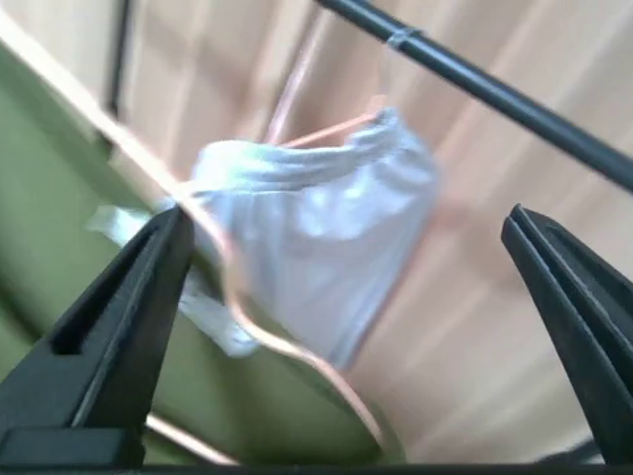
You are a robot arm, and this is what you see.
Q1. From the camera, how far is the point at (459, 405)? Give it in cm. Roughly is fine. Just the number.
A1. 88

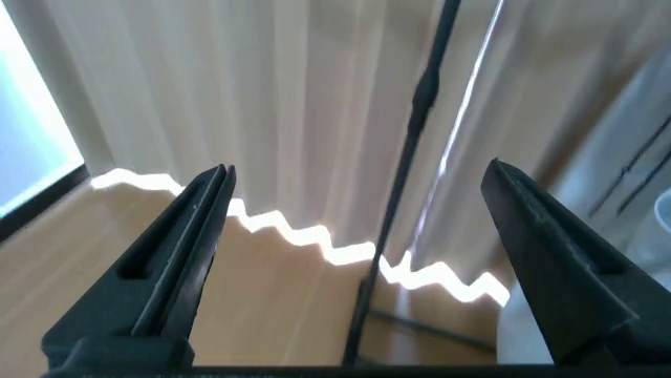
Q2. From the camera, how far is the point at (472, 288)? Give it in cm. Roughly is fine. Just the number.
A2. 121

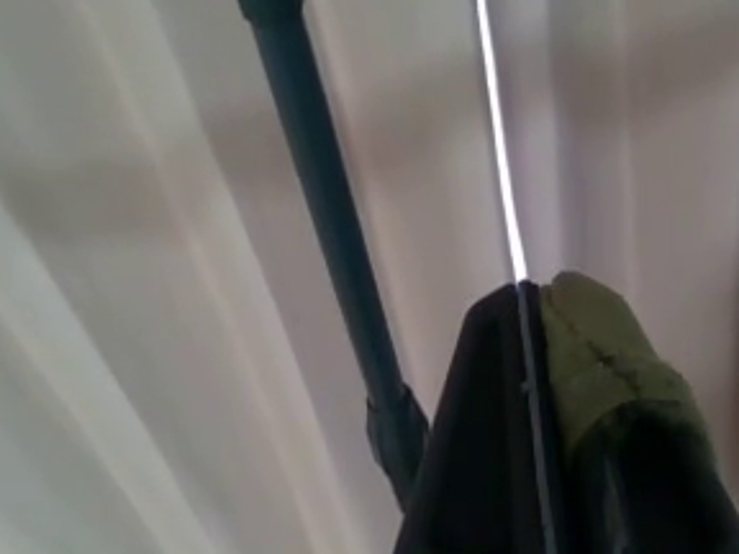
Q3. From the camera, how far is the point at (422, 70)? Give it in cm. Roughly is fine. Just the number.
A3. 63

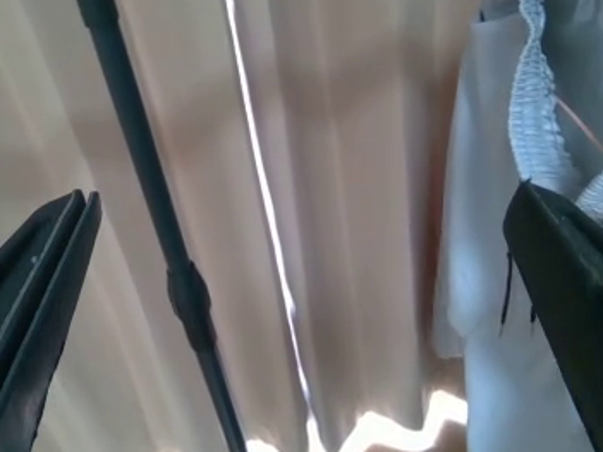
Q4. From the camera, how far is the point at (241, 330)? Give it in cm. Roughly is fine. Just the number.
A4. 98

